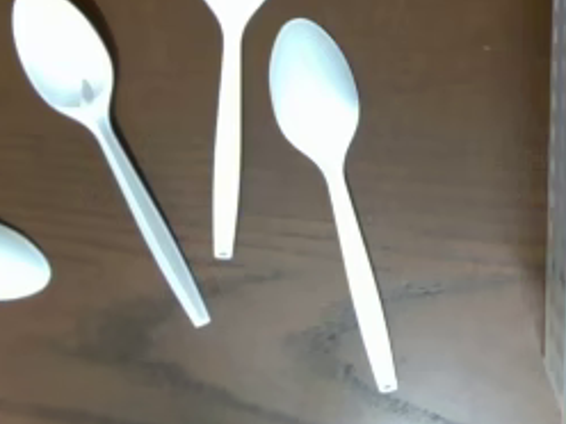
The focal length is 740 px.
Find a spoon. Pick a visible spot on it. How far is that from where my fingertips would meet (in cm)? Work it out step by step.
Where the fingertips would meet: pixel (296, 370), depth: about 9.5 cm
Spoon: pixel (311, 80), depth: about 32.5 cm
Ahead = object depth - fingertip depth = 32.5 - 9.5 = 23.0 cm
Right of the fingertips: about 0.4 cm
Down from the fingertips: about -4.6 cm
Straight-line distance = sqrt(ahead^2 + right^2 + down^2) = sqrt(23.0^2 + 0.4^2 + (-4.6)^2) = 23.5 cm
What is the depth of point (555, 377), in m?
0.302
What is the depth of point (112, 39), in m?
0.335
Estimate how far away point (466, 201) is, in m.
0.322
